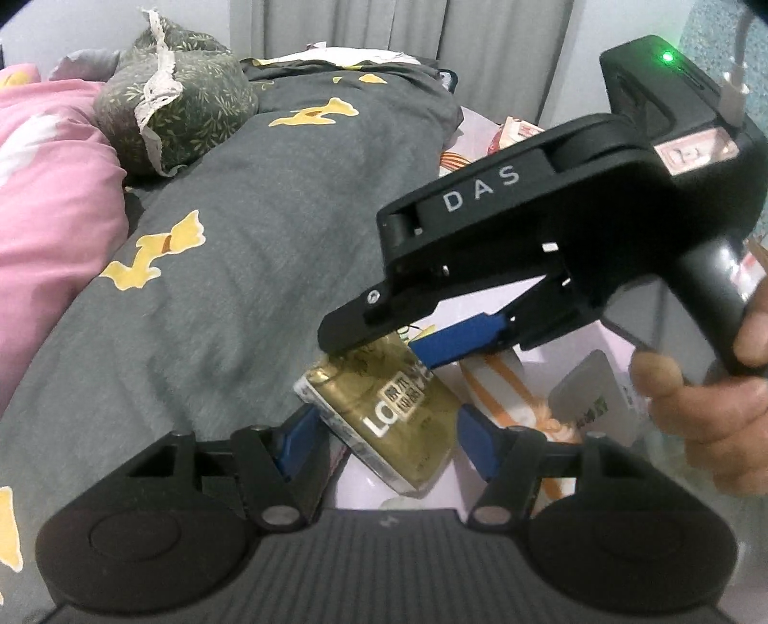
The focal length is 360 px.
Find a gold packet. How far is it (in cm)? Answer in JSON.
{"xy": [379, 399], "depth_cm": 14.8}
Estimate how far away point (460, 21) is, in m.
1.505
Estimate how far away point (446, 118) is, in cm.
39.8
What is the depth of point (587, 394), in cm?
18.6
